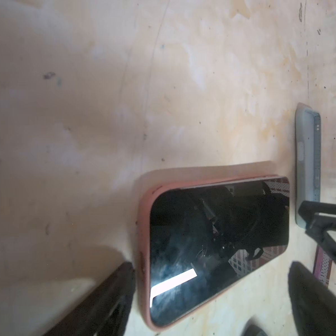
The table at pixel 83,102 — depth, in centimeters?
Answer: Looks like 9.2 cm.
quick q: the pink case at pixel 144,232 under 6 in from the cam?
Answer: yes
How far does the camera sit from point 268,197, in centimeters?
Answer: It's 15.2 cm away.
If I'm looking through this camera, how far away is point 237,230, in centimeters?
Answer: I'd estimate 13.3 cm.
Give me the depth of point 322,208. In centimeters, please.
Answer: Close to 16.3 cm.
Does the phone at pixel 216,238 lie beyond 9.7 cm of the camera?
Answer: yes
